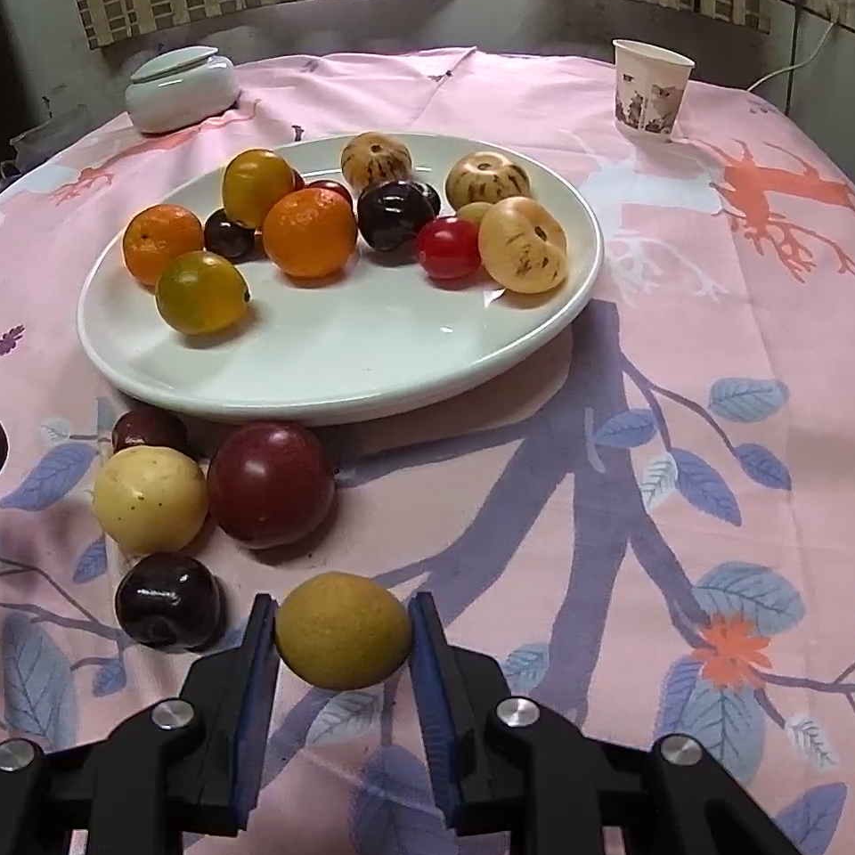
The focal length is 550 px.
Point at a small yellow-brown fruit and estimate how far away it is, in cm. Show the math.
Position in the image: (344, 631)
Edge pixels: (334, 691), (353, 574)
Span in the image = sqrt((353 - 334)^2 + (691 - 574)^2) = 119 px
True span ≈ 2.5 cm
Depth = focal length * true span / span in the image = 550 * 2.5 / 119 = 11.6 cm
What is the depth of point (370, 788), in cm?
12.9
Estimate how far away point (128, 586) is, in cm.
15.2
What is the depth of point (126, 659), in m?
0.16
